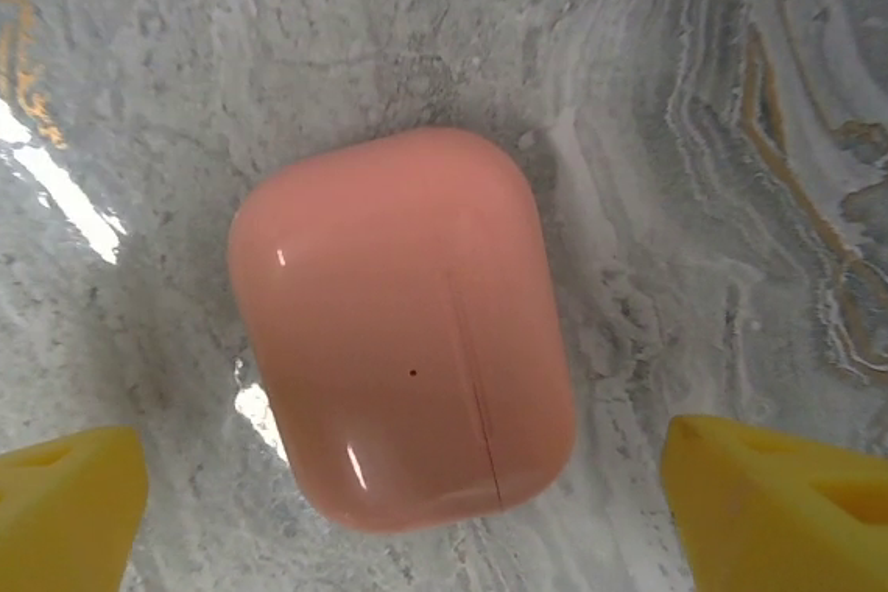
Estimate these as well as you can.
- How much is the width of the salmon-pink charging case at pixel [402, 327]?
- 4.3 cm
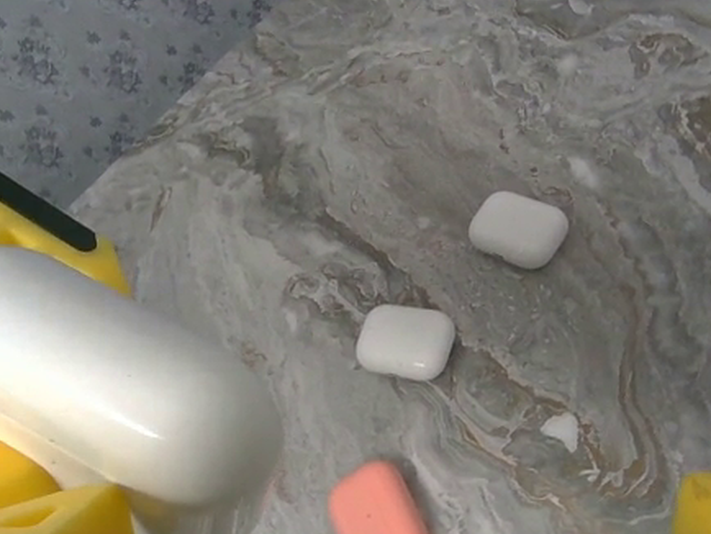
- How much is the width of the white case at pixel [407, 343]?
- 6.0 cm
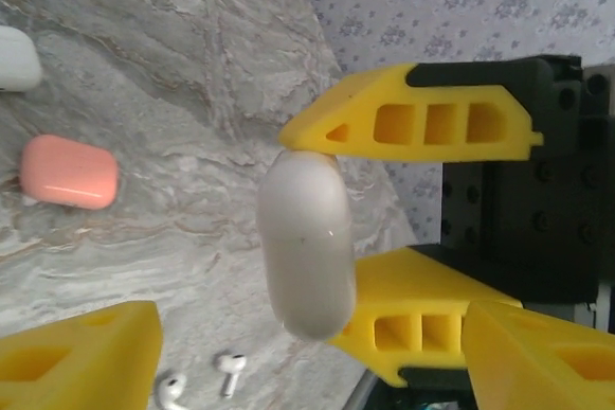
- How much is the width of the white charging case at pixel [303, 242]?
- 2.0 cm
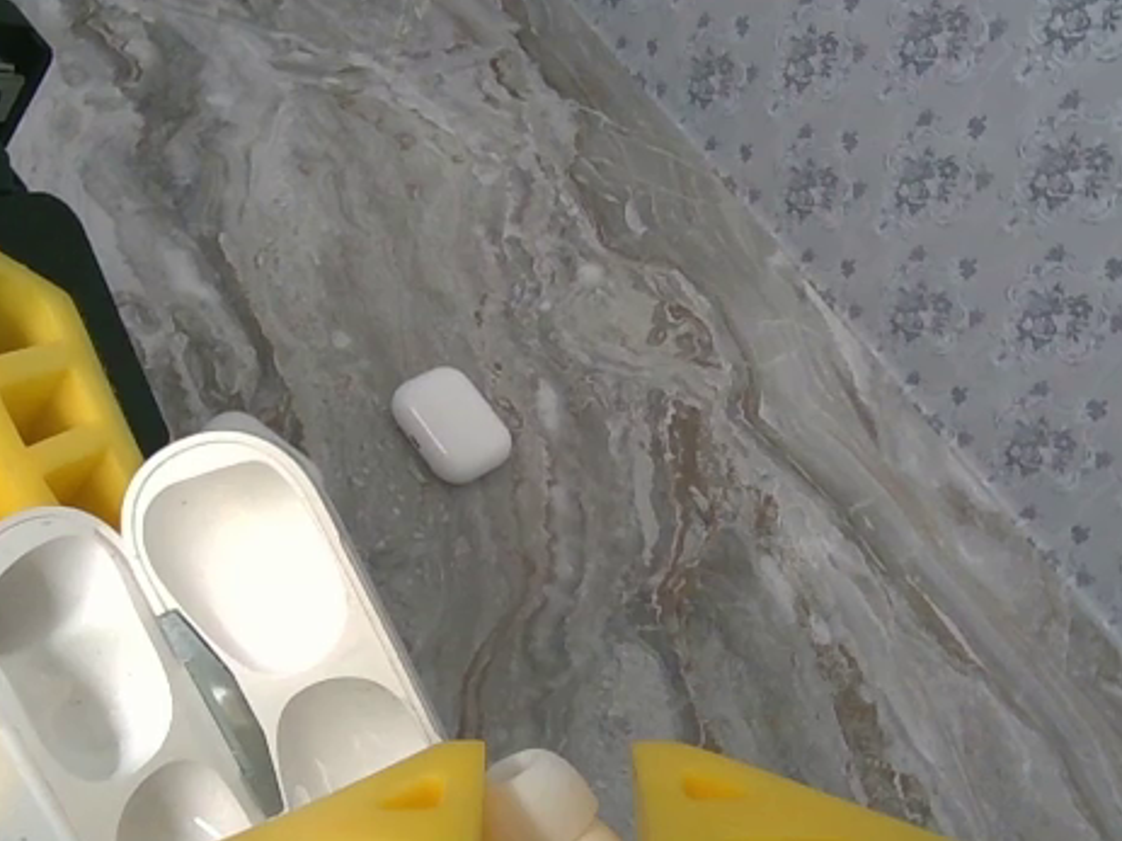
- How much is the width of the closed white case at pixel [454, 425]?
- 5.9 cm
